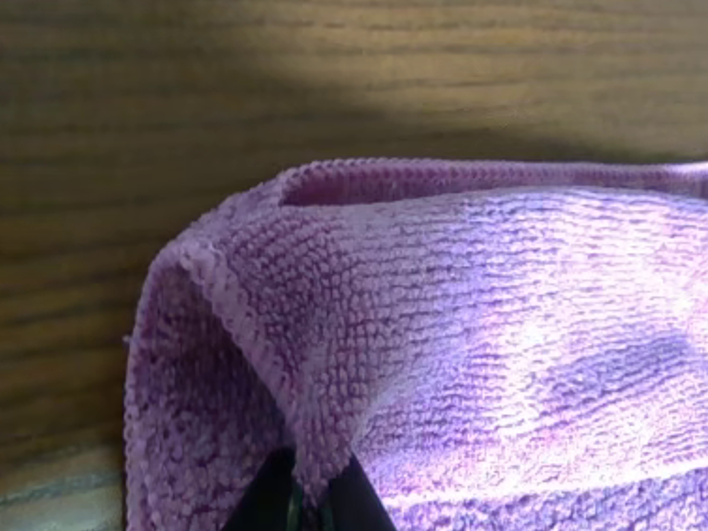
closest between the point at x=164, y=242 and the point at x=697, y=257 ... point at x=164, y=242
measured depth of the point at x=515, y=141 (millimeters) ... 156
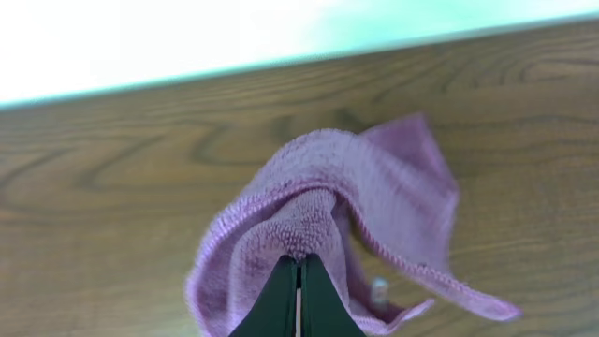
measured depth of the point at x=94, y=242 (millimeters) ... 326
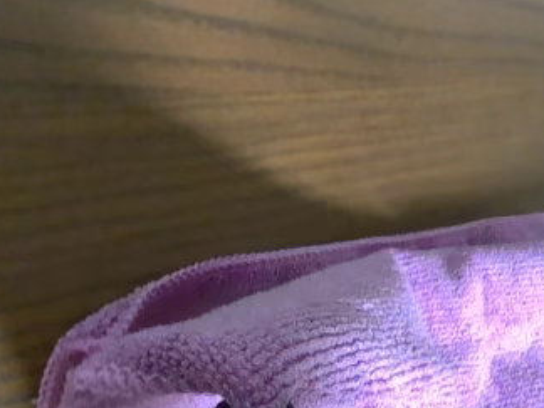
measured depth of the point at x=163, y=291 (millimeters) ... 155
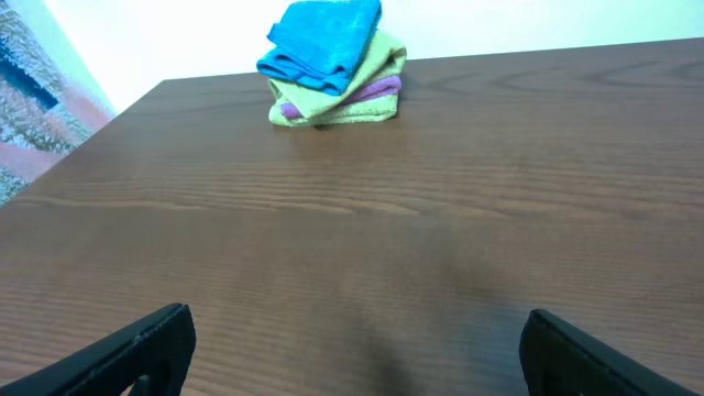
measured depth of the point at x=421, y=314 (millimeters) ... 250
